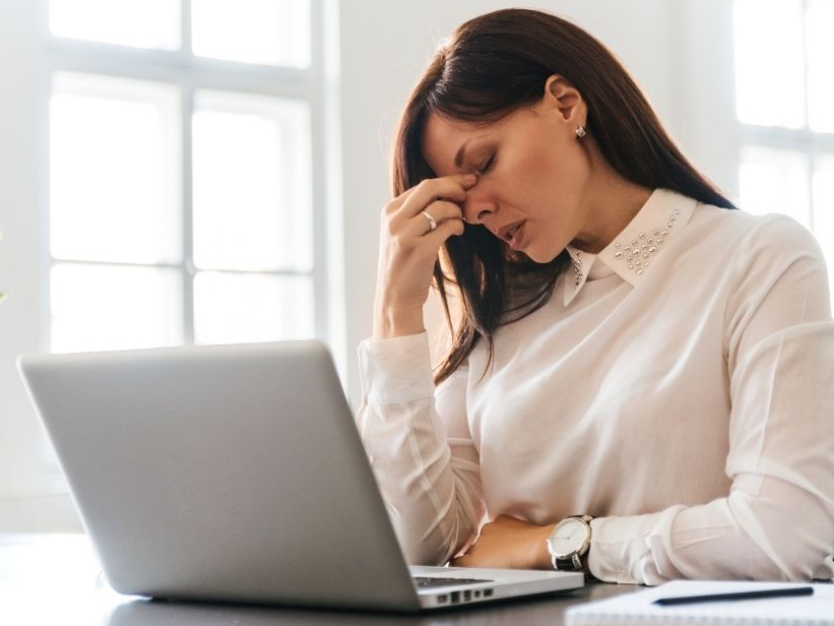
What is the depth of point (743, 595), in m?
0.84
